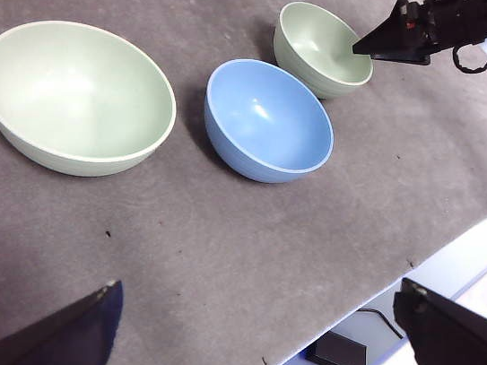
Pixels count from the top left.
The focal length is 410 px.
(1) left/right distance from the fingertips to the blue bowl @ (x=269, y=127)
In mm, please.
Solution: 9 millimetres to the right
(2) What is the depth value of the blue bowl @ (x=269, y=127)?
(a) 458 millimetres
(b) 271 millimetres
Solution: a
